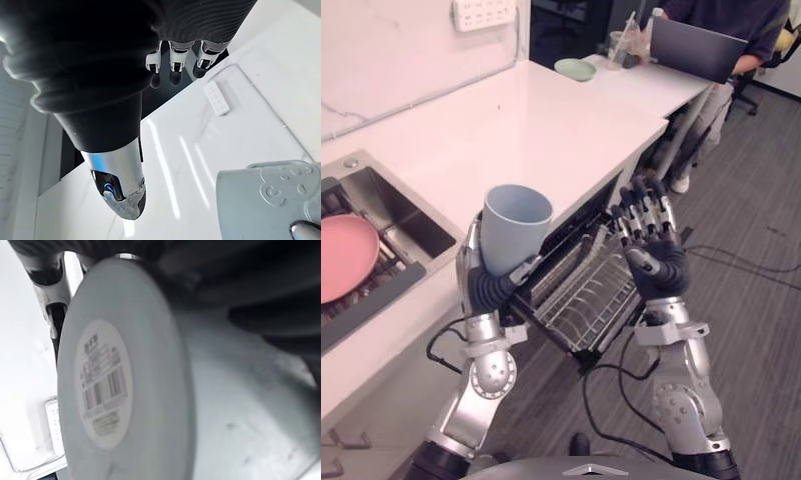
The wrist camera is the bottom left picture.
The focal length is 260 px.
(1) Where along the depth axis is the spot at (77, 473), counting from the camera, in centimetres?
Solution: around 10 cm
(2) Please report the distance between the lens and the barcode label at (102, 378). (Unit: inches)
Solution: around 3 in
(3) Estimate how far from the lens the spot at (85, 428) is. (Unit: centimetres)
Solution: around 10 cm
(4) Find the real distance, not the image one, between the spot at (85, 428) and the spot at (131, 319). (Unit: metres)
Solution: around 0.05 m
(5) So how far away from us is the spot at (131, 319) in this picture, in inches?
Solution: around 3 in
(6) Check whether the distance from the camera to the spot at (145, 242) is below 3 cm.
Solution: no
